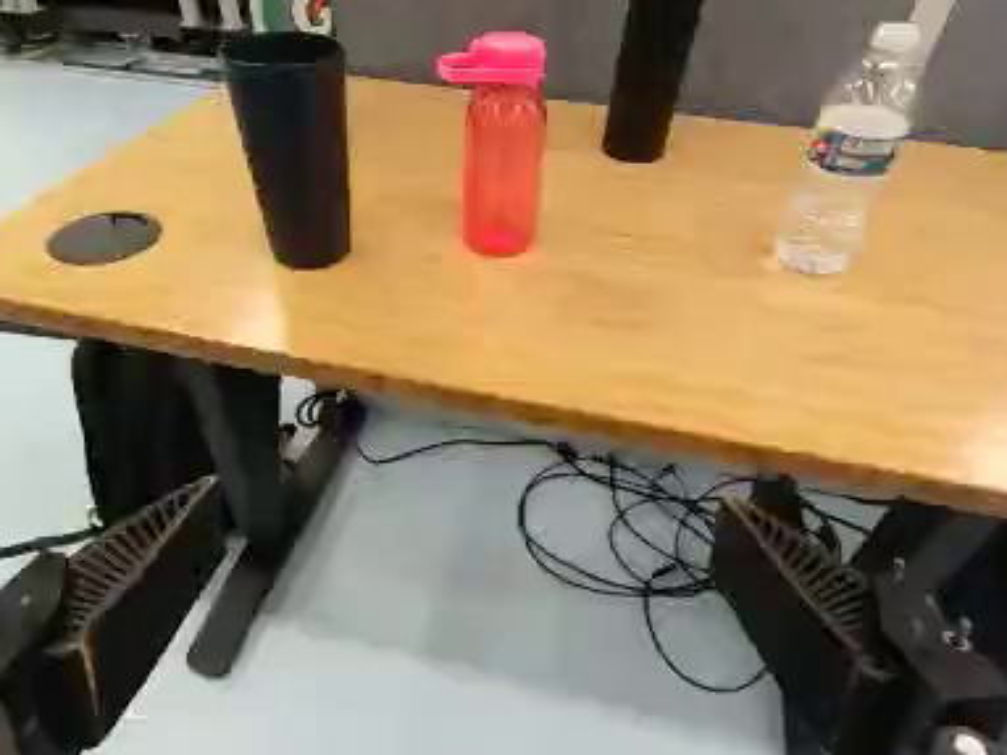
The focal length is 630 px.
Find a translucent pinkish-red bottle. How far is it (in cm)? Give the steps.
Location: (503, 172)
Opposite edges: (490, 32), (490, 256)
Span in pixels = 256 - 32 = 224 px
Actual span ≈ 17.5 cm
Distance = focal length · actual span / span in pixels = 630 · 17.5 / 224 = 49.2 cm
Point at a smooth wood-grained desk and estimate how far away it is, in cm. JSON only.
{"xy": [653, 324], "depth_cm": 49.5}
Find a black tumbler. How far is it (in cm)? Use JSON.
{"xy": [293, 153], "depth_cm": 46.2}
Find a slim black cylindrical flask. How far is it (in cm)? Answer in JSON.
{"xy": [658, 43], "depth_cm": 64.1}
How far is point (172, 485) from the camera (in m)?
1.04
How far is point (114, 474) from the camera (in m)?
1.03
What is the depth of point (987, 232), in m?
0.62
